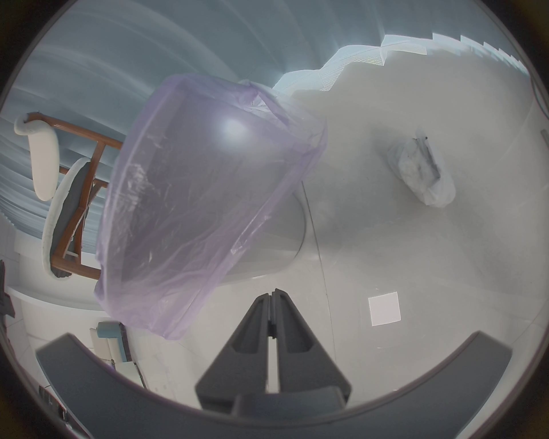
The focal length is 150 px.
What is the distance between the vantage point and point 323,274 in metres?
0.219

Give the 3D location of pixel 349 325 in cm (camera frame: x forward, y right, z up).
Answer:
(17.4, 11.3, -15.6)

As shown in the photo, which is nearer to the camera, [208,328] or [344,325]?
[344,325]

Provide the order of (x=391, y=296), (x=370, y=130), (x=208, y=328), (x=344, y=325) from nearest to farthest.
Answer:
(x=391, y=296)
(x=344, y=325)
(x=370, y=130)
(x=208, y=328)

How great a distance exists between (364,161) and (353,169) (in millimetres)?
24

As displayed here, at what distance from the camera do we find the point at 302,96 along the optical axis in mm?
338

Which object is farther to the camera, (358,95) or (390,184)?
(358,95)

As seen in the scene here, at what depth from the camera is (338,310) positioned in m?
0.190

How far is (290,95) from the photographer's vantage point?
1.208 feet

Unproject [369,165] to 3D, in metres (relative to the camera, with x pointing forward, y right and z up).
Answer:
(0.211, 0.160, 0.091)

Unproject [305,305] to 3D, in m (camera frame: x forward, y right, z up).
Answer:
(0.220, 0.053, -0.141)

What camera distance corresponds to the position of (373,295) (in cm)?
16.9

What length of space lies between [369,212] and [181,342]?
2.384 ft

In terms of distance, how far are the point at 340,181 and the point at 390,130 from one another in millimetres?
141

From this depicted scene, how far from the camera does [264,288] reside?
0.892 ft

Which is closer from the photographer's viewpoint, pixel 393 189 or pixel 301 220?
pixel 393 189

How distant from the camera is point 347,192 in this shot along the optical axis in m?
0.224

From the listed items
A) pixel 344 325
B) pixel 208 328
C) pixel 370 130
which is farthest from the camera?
pixel 208 328

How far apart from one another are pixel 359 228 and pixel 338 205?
51mm

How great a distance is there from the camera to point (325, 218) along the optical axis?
237mm

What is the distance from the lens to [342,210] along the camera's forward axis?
0.732 ft

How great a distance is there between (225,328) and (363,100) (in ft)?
2.013

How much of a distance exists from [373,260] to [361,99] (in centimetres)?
32.8
